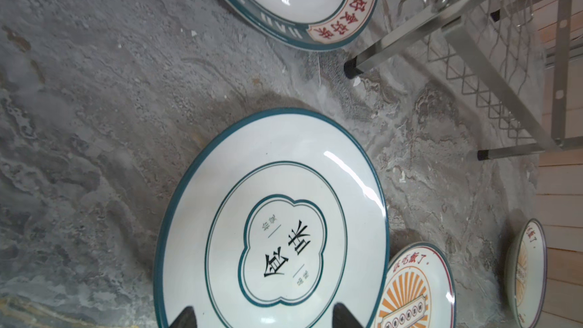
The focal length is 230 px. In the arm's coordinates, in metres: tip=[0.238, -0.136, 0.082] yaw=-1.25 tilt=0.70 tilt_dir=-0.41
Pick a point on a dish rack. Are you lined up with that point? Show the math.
Dish rack: pixel (482, 62)
Spot straight below the gripper: (219, 271)
Offset right in the image ≈ 0.181 m
Offset up in the image ≈ 0.141 m
Image right, in the arm's axes = (cos(yaw), sin(yaw)) = (cos(-1.25), sin(-1.25)) = (0.315, -0.949)
Image up, in the arm's axes = (-sin(yaw), cos(yaw)) = (0.949, 0.315)
Move = offset right · image right + offset up · image up = 0.181 · (0.315, -0.949) + 0.141 · (0.949, 0.315) = (0.191, -0.127) m
Goal = tip + move = (0.238, -0.136) + (0.191, -0.127) = (0.429, -0.263) m
Length of the move = √(0.191² + (-0.127)²) = 0.229 m
Lined up (within 0.02 m)? 0.229 ≥ 0.02, so no
